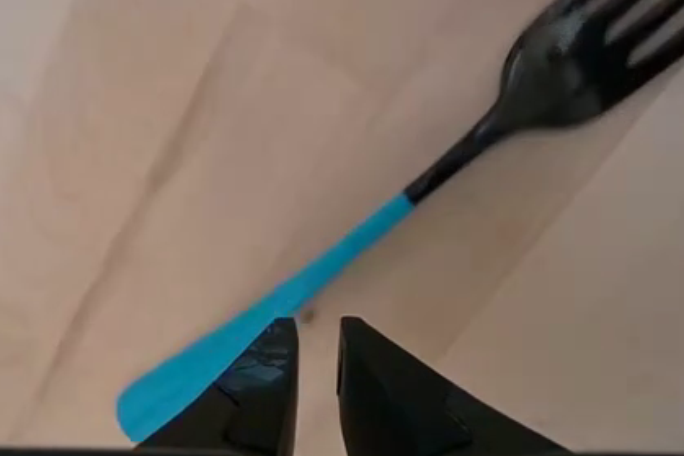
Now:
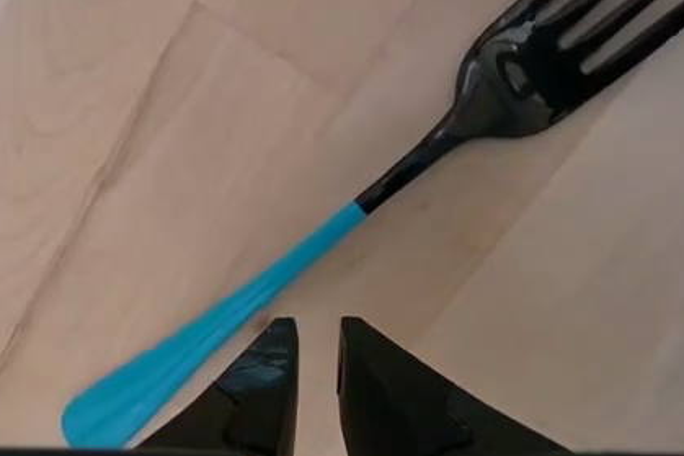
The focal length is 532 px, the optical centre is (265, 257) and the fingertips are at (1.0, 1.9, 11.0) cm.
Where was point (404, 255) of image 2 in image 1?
[451, 246]
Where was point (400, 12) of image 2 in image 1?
[445, 10]
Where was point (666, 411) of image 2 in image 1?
out of view
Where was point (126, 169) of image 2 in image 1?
[178, 167]
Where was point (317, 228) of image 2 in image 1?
[365, 219]
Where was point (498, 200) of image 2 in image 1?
[544, 190]
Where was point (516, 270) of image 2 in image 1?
[562, 260]
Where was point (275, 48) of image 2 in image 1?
[320, 48]
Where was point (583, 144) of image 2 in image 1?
[630, 135]
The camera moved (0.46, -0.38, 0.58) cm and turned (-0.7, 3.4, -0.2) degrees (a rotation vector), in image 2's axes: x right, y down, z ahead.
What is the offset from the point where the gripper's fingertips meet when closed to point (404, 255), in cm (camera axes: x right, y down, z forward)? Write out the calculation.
Match in image 1: (451, 246)
Lens distortion: small
With the camera's turn undone = (451, 246) rotated by (0.7, -3.4, 0.2) degrees = (416, 240)
Parallax in y = 240 - 255 = -15 px
Pixels from centre = 240 - 257 = -17 px
Depth = (focal length × move down - pixels from centre × move ahead) / parallax = (532 × (-0.38) - (-17) × 0.58) / (-15) = (-202.16 - (-9.86)) / (-15) = -192.3 / (-15) = 12.8 cm
Right of the camera = (x - centre x) × depth / focal length = (404 - 265) × 12.8 / 532 = 3.3 cm
Down from the camera = (y - centre y) × depth / focal length = (255 - 257) × 12.8 / 532 = 0.0 cm
Offset = (right, down, depth) - fingertips = (3.3, 0.0, 12.8) - (1.0, 1.9, 11.0) = (2.3, -1.9, 1.8) cm
Is that point where the fingertips would close? no
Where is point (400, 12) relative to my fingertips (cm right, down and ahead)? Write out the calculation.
Match in image 1: (445, 10)
Lens distortion: small
With the camera's turn undone = (445, 10) rotated by (0.7, -3.4, 0.2) degrees = (412, 7)
Parallax in x = 412 - 400 = 12 px
Pixels from centre = 412 - 265 = 147 px
Depth = (focal length × move right - pixels from centre × move ahead) / parallax = (532 × 0.46 - 147 × 0.58) / 12 = (244.72 - 85.26) / 12 = 159.46 / 12 = 13.3 cm
Right of the camera = (x - centre x) × depth / focal length = (400 - 265) × 13.3 / 532 = 3.4 cm
Down from the camera = (y - centre y) × depth / focal length = (12 - 257) × 13.3 / 532 = -6.1 cm
Offset = (right, down, depth) - fingertips = (3.4, -6.1, 13.3) - (1.0, 1.9, 11.0) = (2.4, -8.0, 2.3) cm
Is that point where the fingertips would close? no
